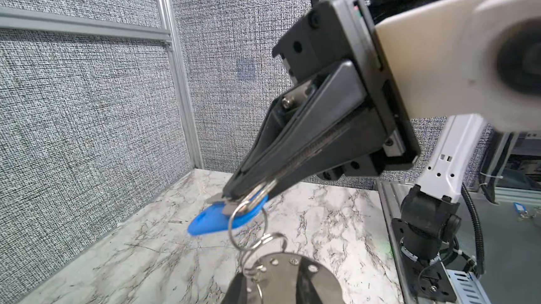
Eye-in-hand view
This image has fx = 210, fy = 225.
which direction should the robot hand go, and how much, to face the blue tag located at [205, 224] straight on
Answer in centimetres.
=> left by 2.9, then up by 1.9
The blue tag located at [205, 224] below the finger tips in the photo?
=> no
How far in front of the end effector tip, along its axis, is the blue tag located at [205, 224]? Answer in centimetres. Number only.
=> 1.6
